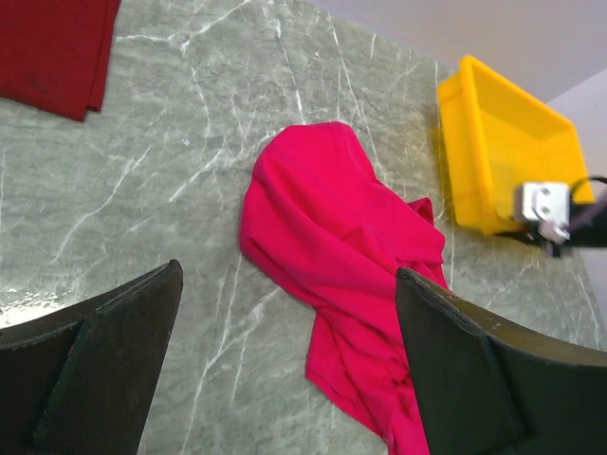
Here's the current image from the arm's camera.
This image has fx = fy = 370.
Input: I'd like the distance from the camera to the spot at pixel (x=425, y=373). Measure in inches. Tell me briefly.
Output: Along the camera's viewing axis, the spot at pixel (x=425, y=373) is 4.5 inches out.
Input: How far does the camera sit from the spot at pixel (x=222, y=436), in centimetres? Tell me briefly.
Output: From the lens, the spot at pixel (x=222, y=436) is about 29.8 centimetres away.
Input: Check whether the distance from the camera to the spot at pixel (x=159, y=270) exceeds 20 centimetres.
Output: no
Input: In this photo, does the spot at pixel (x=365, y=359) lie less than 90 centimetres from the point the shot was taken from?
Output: yes
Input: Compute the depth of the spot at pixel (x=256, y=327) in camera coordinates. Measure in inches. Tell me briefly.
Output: Measured from the camera, the spot at pixel (x=256, y=327) is 13.5 inches away.
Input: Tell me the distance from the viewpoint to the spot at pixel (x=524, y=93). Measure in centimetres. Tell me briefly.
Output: The z-distance from the camera to the spot at pixel (x=524, y=93) is 56.9 centimetres.
